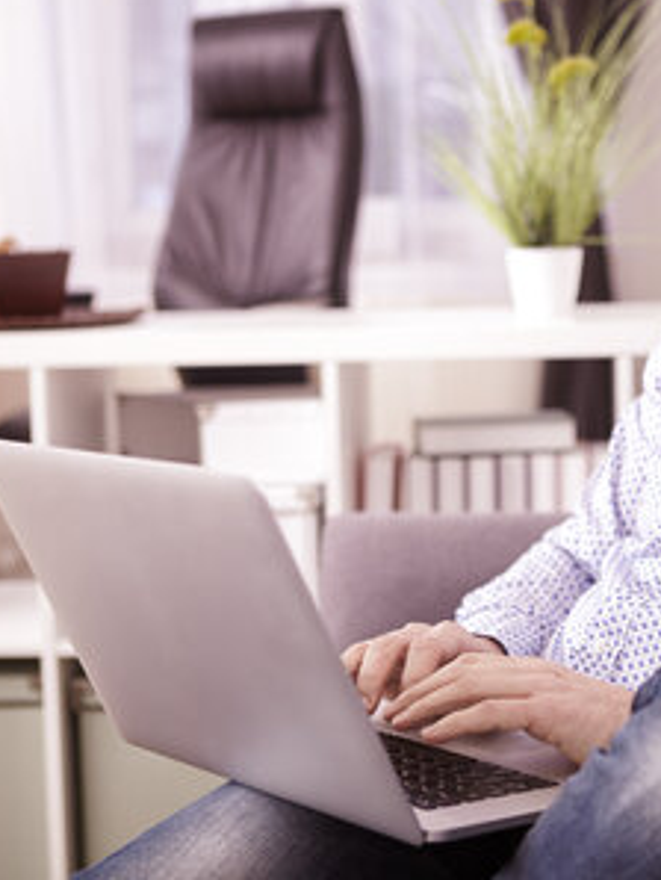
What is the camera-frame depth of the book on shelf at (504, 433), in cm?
222.9
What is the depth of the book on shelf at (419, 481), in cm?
220.7
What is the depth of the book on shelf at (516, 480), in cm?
223.4
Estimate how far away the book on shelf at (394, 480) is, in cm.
220.9
